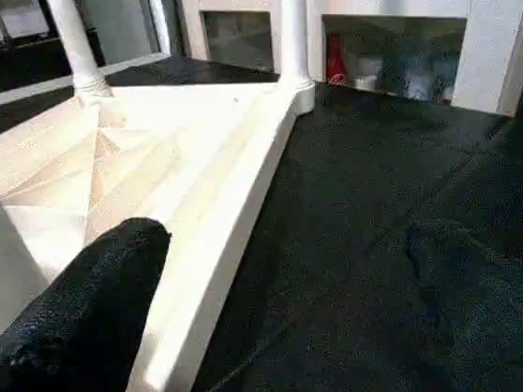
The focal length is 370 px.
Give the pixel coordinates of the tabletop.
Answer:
(122,155)

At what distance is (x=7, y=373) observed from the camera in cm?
5.0

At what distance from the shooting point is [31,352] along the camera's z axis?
0.052 m

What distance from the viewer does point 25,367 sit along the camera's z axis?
5.1 cm

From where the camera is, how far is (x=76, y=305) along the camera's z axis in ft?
0.199
